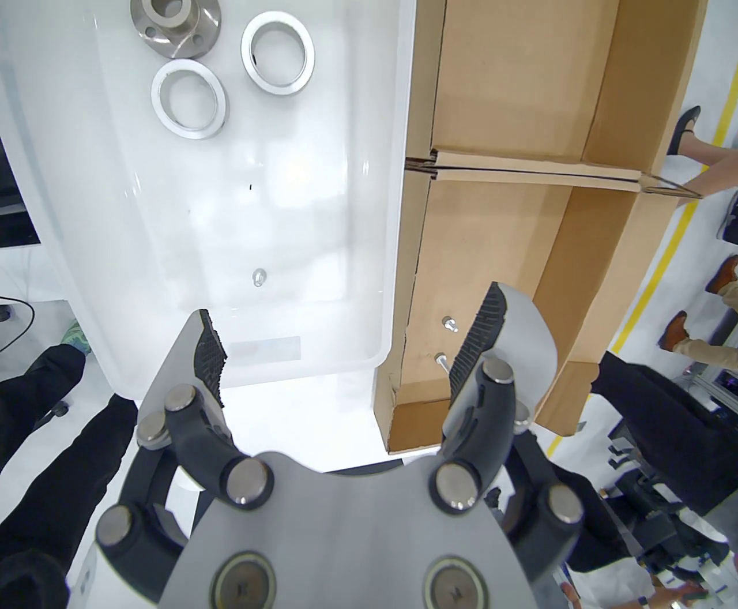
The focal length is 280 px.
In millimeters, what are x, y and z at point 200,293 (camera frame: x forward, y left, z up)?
(266, 149, 1)

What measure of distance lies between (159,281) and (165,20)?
19.4 centimetres

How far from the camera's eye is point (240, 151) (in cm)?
21.6

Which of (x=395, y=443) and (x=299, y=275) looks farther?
(x=395, y=443)

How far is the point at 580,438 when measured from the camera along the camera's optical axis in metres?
2.18

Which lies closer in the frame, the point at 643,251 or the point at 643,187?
the point at 643,187

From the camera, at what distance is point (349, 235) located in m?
0.27

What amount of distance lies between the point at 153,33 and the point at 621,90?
1.269 ft

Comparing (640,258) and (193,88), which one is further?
(640,258)

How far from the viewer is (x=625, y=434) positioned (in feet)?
7.11

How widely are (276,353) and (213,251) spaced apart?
0.359 feet

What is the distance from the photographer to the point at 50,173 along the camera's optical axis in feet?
0.48

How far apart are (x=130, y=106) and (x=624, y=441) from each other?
3528 mm

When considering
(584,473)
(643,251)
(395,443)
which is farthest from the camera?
(584,473)

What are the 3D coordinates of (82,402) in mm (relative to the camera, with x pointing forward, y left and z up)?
(1041, 1070, -422)

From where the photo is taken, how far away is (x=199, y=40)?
0.571ft

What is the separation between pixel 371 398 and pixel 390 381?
9.2cm

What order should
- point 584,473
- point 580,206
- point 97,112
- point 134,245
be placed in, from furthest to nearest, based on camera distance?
point 584,473 > point 580,206 > point 134,245 > point 97,112

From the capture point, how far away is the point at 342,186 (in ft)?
0.80

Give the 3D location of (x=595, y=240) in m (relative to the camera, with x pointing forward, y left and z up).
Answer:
(0.277, -0.253, 0.058)

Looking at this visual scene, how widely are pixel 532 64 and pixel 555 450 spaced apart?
2.89m

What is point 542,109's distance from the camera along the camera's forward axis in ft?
0.80

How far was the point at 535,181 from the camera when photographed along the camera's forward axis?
208 millimetres
